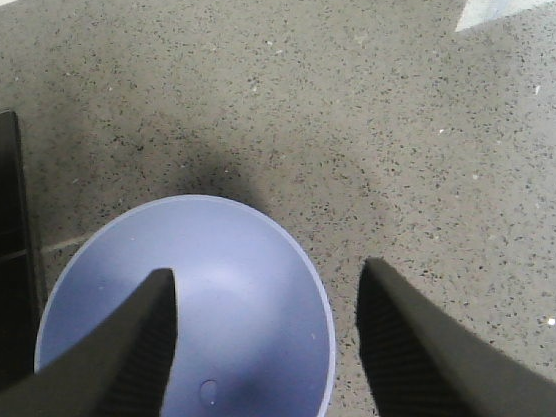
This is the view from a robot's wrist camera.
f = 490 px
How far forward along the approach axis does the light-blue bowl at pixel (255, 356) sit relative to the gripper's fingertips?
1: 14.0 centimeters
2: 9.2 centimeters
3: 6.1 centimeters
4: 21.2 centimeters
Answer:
1: 14.0 centimeters
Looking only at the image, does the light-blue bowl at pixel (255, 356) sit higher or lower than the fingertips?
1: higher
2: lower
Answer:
2: lower
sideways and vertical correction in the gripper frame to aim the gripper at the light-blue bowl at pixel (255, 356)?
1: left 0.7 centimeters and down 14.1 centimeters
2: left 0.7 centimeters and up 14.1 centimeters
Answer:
1: left 0.7 centimeters and down 14.1 centimeters
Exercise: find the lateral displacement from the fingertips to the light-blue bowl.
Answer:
left 0.7 centimeters
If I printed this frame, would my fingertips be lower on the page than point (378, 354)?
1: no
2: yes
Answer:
1: no
